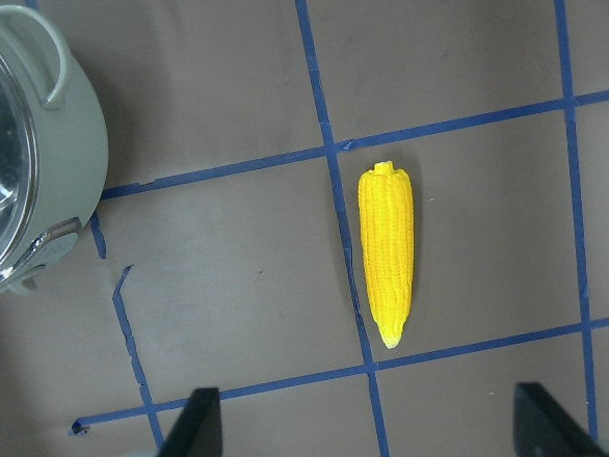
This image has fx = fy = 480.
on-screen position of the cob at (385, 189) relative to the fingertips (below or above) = above
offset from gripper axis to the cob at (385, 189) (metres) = right 0.037, up 0.059
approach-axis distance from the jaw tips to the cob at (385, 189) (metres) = 0.288
